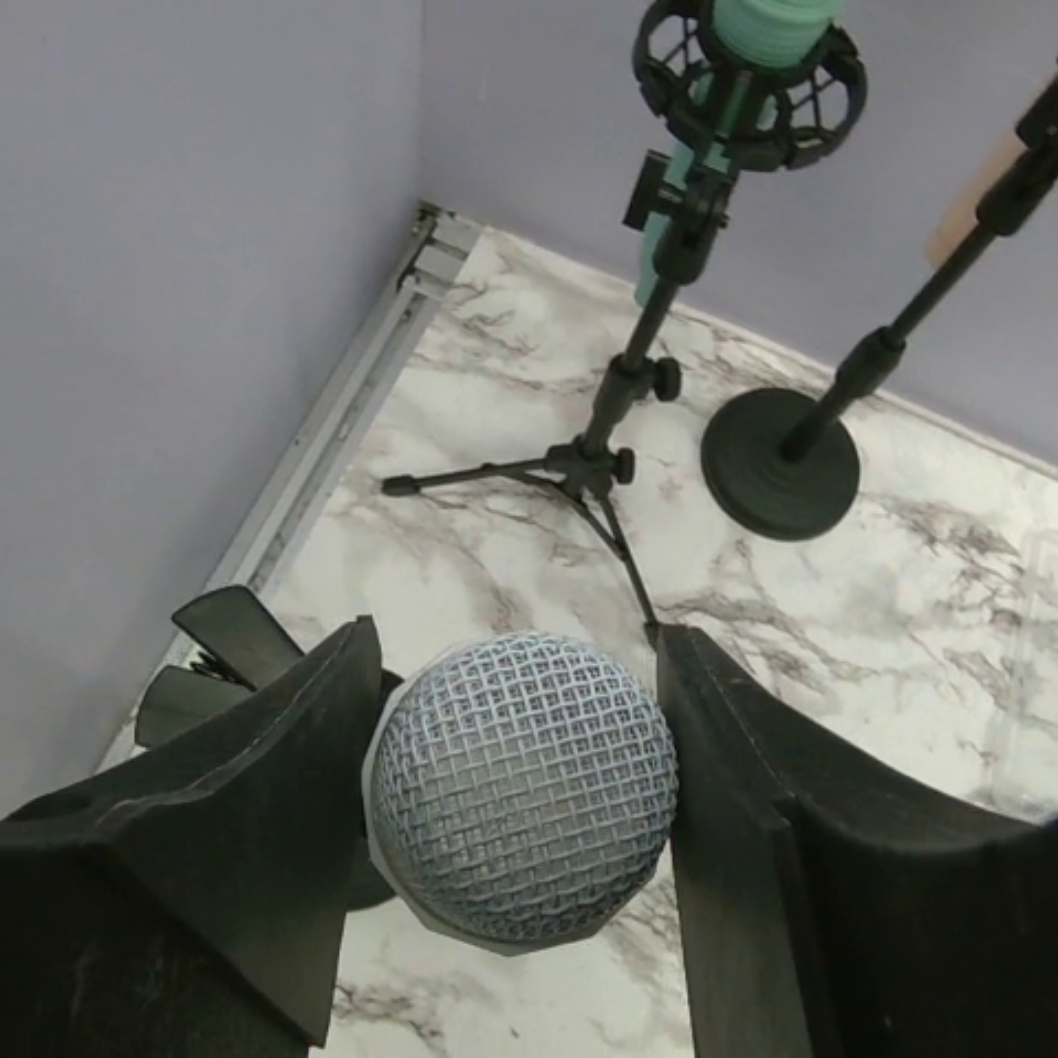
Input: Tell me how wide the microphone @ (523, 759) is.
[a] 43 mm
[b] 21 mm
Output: a
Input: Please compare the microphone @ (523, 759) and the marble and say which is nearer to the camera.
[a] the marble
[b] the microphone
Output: b
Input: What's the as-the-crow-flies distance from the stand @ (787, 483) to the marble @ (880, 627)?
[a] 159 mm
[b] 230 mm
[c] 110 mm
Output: c
